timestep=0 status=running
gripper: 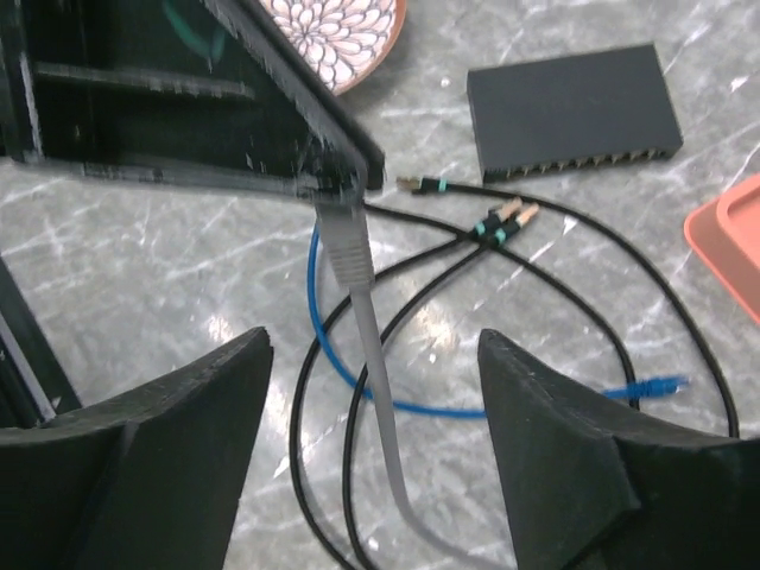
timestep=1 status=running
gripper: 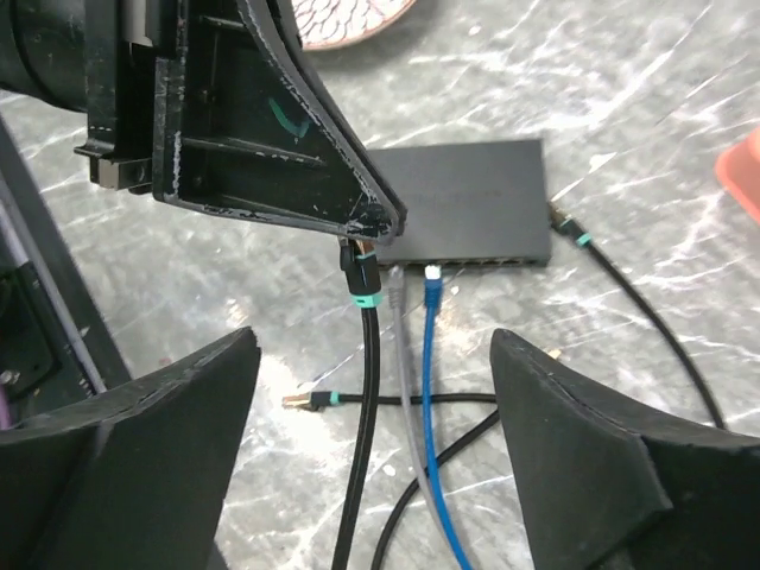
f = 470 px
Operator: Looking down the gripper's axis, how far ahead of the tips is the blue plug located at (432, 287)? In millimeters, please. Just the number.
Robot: 142
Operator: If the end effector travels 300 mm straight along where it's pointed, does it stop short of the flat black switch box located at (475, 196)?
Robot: nope
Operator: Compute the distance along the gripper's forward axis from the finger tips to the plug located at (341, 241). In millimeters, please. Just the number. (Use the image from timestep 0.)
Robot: 16
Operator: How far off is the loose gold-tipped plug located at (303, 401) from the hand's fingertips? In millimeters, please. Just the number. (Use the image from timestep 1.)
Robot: 229
